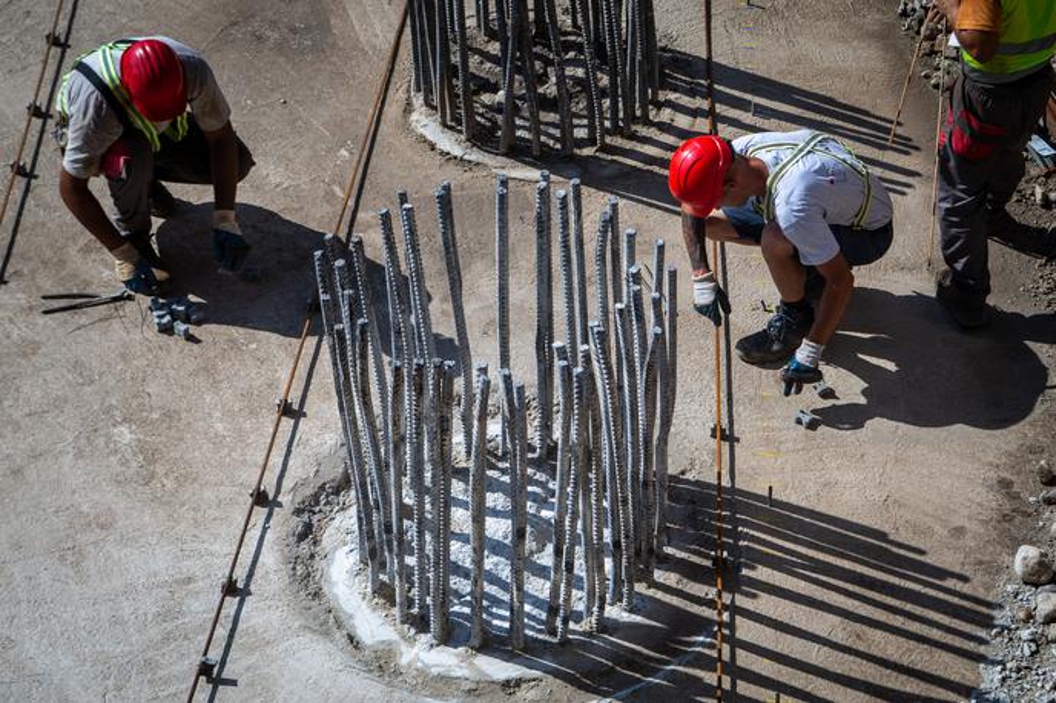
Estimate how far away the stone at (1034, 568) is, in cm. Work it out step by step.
Endpoints: (1012, 565), (1055, 565)
Physical size ~ 21.2 cm
Size in pixels = 1055 - 1012 = 43 px
Focal length ~ 1330 px
Depth = focal length * physical size / size in pixels = 1330 * 21.2 / 43 = 655.7 cm
